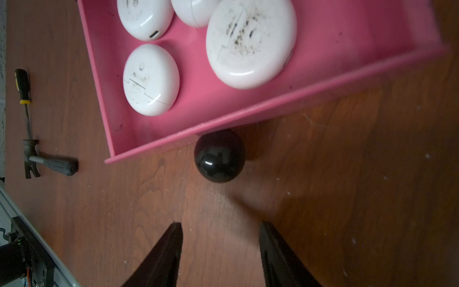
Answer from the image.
<question>In this picture, how far from the camera is the hammer at x=50, y=161?
[1] 9.4 in [2] 17.4 in</question>
<answer>1</answer>
<question>Tell me if the hammer at x=50, y=161 is further right than the fingers.
[1] Yes [2] No</question>
<answer>2</answer>
